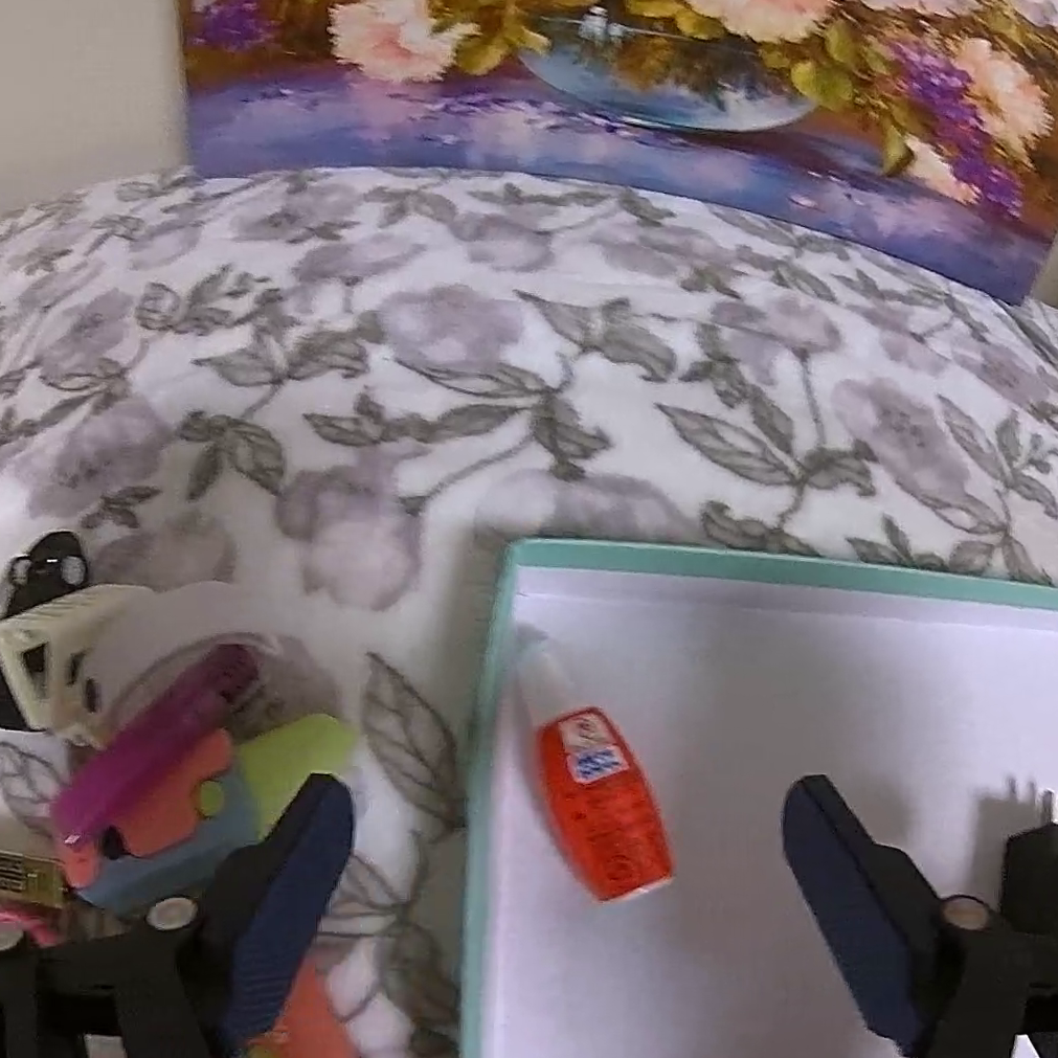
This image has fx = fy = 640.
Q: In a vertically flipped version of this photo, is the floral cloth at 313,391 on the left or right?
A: left
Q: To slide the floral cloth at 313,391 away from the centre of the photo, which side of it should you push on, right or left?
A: right
